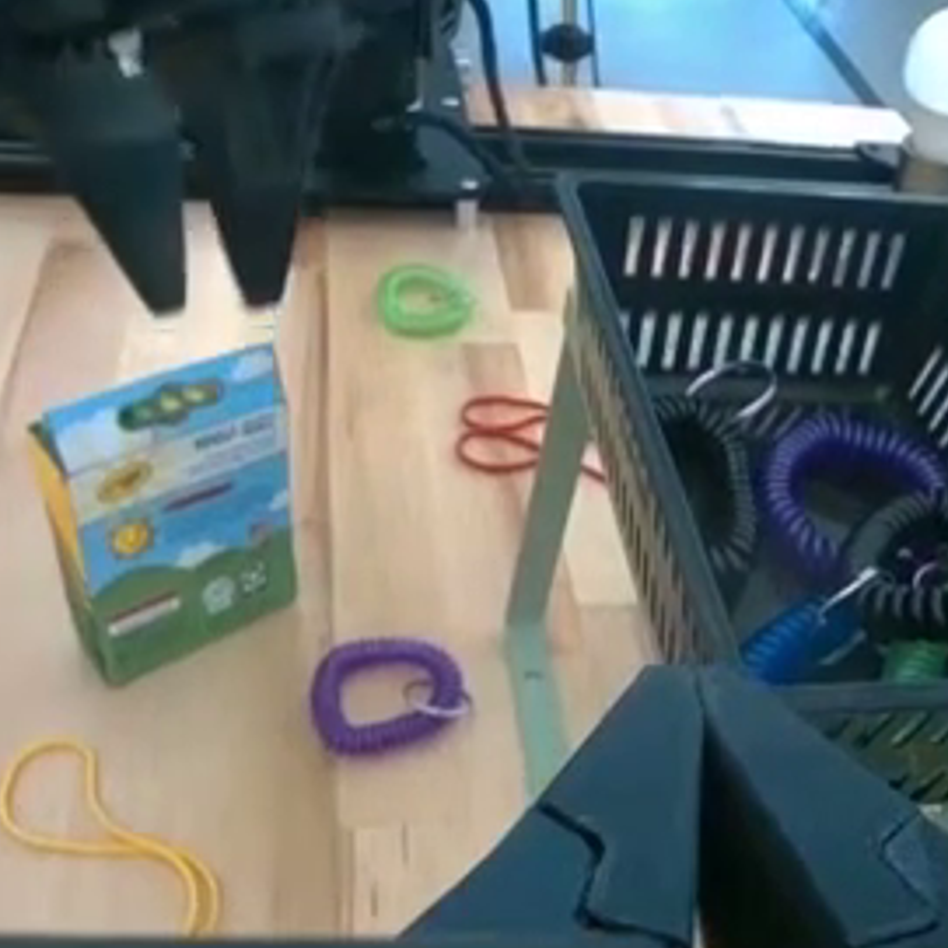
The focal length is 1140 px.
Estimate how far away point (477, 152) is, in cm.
65.3
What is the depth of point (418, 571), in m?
0.45
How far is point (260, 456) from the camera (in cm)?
37.2
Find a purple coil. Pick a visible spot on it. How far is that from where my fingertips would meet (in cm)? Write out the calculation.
Where the fingertips would meet: pixel (707, 710), depth ≈ 10.9 cm
Purple coil: pixel (379, 652), depth ≈ 40.7 cm
Ahead = object depth − fingertip depth = 40.7 − 10.9 = 29.8 cm
Right of the fingertips ≈ -8.9 cm
Down from the fingertips ≈ 3.0 cm
Straight-line distance = √(ahead² + right² + down²) = √(29.8² + (-8.9)² + 3.0²) = 31.2 cm
